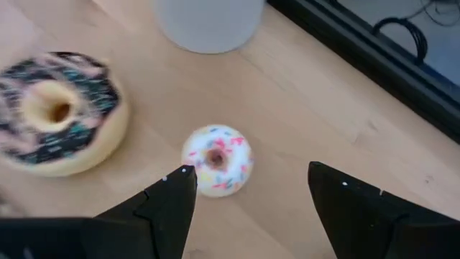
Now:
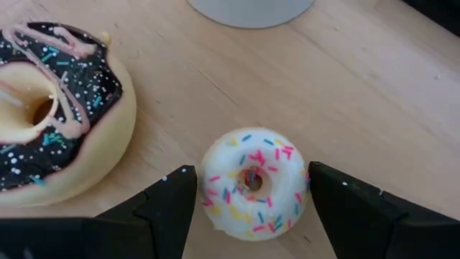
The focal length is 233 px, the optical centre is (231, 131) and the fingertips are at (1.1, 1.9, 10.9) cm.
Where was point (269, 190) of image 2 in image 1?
[226, 163]
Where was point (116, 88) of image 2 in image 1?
[117, 96]
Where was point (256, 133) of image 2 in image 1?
[218, 128]
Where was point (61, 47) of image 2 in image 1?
[79, 69]
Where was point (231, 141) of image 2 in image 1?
[202, 132]
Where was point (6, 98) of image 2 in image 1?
[38, 104]
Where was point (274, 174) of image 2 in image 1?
[229, 154]
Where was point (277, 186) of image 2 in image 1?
[230, 161]
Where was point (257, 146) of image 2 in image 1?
[219, 136]
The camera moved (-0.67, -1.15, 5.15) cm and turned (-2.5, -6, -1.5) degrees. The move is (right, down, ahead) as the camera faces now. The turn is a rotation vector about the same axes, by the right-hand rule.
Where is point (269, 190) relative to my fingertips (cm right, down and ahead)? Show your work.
Match in image 1: (226, 163)
Lens distortion: small
Corrected for the turn = (226, 163) rotated by (2.5, 6, 1.5) degrees = (250, 153)
Shift in y = 153 - 190 = -37 px
Pixels from centre = 153 - 131 = 22 px
Depth = (focal length · move down - pixels from centre · move ahead) / shift = (233 · (-1.15) - 22 · 5.15) / (-37) = (-267.95 - 113.3) / (-37) = -381.25 / (-37) = 10.3 cm
Right of the camera = (x - centre x) · depth / focal length = (269 - 231) · 10.3 / 233 = 1.7 cm
Down from the camera = (y - centre y) · depth / focal length = (190 - 131) · 10.3 / 233 = 2.6 cm
From the fingertips = (right, down, depth) - fingertips = (1.7, 2.6, 10.3) - (1.1, 1.9, 10.9) = (0.6, 0.7, -0.6) cm
Would closing now pinch that exact spot? yes
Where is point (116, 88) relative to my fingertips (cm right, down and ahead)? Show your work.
Match in image 1: (117, 96)
Lens distortion: small
Corrected for the turn = (117, 96) rotated by (2.5, 6, 1.5) degrees = (146, 85)
Shift in x = 146 - 116 = 30 px
Pixels from centre = 146 - 231 = -85 px
Depth = (focal length · move right - pixels from centre · move ahead) / shift = (233 · (-0.67) - (-85) · 5.15) / 30 = (-156.11 - (-437.75)) / 30 = 281.64 / 30 = 9.4 cm
Right of the camera = (x - centre x) · depth / focal length = (116 - 231) · 9.4 / 233 = -4.6 cm
Down from the camera = (y - centre y) · depth / focal length = (88 - 131) · 9.4 / 233 = -1.7 cm
From the fingertips = (right, down, depth) - fingertips = (-4.6, -1.7, 9.4) - (1.1, 1.9, 10.9) = (-5.7, -3.6, -1.5) cm
Would closing now pinch that exact spot? no
